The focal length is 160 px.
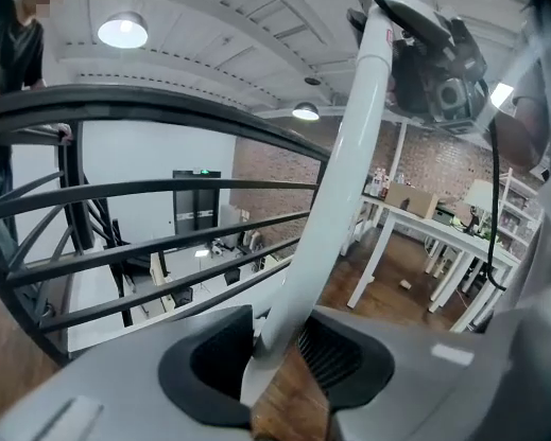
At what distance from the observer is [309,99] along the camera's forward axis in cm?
402.9

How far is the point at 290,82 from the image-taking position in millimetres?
3340

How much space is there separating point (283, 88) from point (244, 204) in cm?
422.3

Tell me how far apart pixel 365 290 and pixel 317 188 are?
1.006 meters

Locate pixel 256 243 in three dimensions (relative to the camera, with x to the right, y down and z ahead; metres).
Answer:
(-0.685, 0.818, 5.667)

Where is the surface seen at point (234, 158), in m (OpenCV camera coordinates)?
(-1.714, -2.615, 6.390)

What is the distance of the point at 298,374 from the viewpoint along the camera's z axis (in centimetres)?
57.7

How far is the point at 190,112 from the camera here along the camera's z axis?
1.123 ft

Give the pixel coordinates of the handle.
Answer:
(334, 207)

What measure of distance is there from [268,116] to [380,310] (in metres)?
5.824

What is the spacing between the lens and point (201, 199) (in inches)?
236.30

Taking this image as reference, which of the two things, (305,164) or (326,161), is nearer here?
(326,161)

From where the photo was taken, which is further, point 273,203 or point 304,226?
point 273,203

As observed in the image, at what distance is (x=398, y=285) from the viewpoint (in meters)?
1.351

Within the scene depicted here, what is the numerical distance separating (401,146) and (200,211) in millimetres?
6733

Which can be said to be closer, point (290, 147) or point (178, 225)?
point (290, 147)

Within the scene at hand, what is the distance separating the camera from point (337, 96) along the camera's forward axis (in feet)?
11.424

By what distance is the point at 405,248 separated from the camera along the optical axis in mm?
2371
